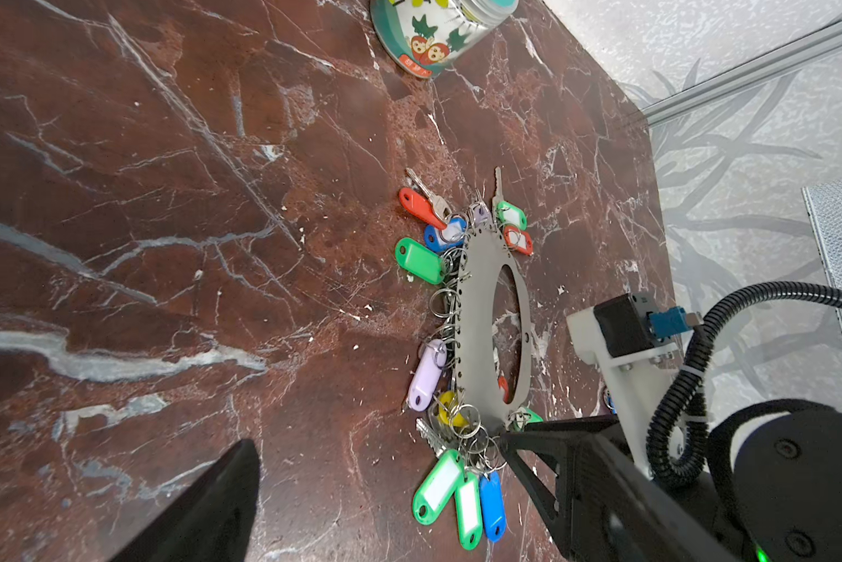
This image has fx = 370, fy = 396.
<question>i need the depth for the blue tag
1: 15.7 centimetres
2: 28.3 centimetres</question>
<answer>2</answer>
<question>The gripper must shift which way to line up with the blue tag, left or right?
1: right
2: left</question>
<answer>1</answer>
